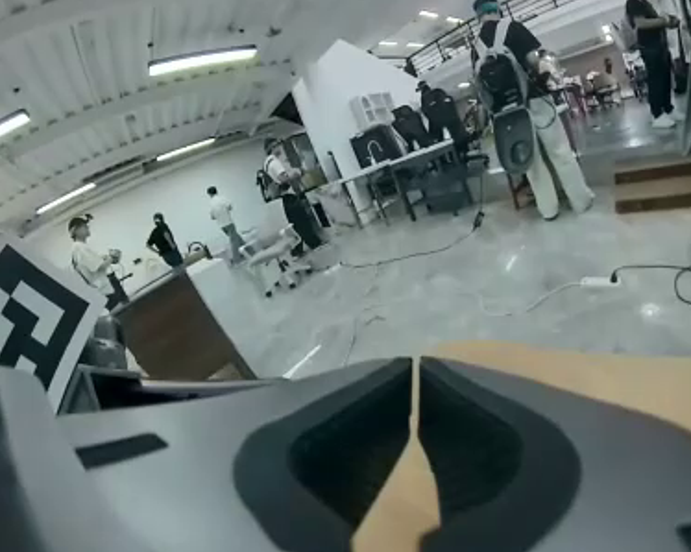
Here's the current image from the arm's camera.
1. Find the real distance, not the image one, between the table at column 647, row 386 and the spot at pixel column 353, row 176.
3.58 m
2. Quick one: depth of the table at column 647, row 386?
0.24 m
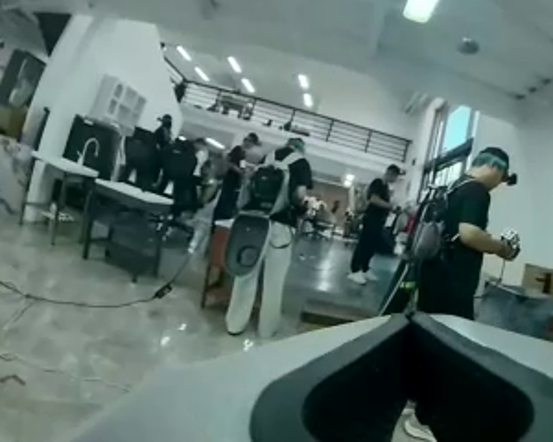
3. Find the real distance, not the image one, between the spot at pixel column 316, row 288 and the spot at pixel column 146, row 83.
4.83 m
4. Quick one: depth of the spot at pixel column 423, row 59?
2.30 m
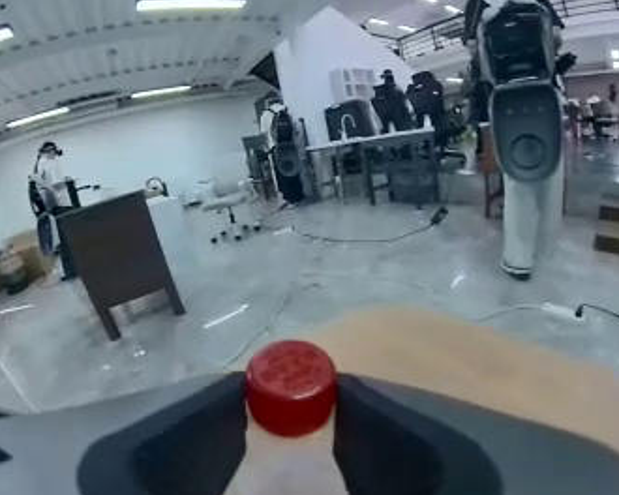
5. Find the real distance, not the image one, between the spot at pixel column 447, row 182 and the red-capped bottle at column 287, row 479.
3.02 m
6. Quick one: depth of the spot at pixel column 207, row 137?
5.25 m
